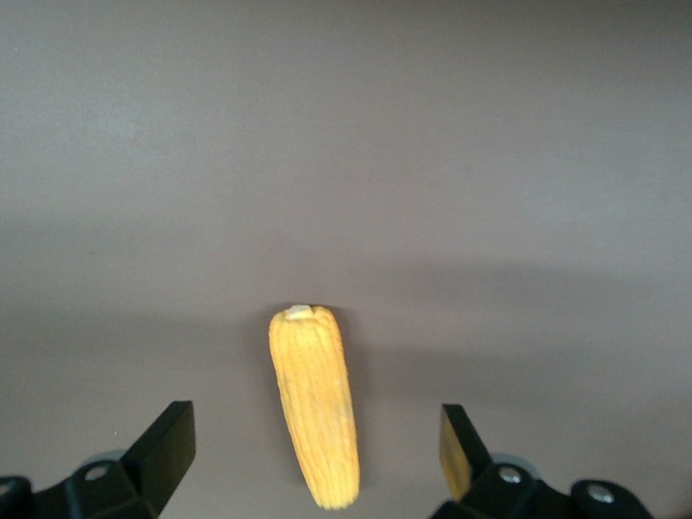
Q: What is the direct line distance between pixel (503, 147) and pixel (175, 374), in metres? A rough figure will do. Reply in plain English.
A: Straight-line distance, pixel (503, 147) to pixel (175, 374): 0.30 metres.
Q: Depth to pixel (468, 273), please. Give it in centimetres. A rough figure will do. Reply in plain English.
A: From the viewpoint of this photo, pixel (468, 273) is 32 centimetres away.
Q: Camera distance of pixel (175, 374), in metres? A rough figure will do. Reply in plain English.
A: Pixel (175, 374) sits 0.32 metres from the camera.
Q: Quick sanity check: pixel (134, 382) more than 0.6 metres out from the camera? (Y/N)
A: N
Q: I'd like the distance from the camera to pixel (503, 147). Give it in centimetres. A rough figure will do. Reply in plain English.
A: In camera coordinates, pixel (503, 147) has a depth of 31 centimetres.
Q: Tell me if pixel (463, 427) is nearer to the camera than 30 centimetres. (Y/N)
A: Y
